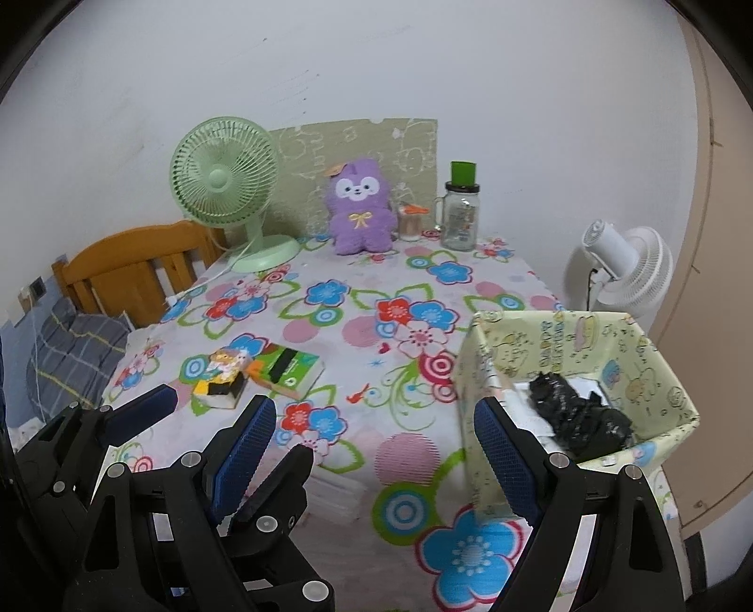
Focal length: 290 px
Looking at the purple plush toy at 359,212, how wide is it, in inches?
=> Close to 5.1 in.
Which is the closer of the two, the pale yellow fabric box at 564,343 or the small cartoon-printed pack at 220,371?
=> I'd say the pale yellow fabric box.
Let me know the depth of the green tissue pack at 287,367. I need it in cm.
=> About 30.7 cm.
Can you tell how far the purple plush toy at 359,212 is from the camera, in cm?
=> It's 56.1 cm away.
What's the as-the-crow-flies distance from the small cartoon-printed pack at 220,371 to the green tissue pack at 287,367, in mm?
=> 85 mm
